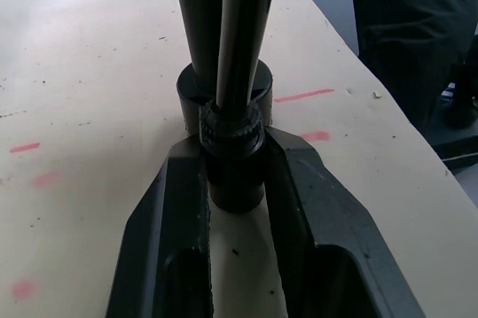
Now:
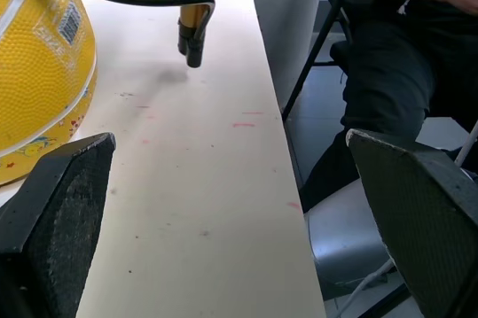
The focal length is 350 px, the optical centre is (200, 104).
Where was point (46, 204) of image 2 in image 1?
on the gripper
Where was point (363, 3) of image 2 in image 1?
out of view
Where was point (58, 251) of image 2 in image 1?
on the gripper
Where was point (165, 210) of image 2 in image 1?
out of view
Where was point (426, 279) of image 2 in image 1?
on the gripper
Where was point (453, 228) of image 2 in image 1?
on the gripper
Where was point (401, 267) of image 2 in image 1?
on the gripper
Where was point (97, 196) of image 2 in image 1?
on the gripper
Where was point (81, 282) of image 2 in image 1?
on the gripper
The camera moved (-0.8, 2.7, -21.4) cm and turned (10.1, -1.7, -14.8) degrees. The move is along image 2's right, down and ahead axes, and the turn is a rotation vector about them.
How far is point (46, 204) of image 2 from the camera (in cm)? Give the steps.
In image 1: it moves with the camera, so can't triangulate
Depth ≈ 6.2 cm
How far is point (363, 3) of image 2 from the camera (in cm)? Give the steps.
In image 1: out of view, so can't triangulate
Depth ≈ 97.8 cm
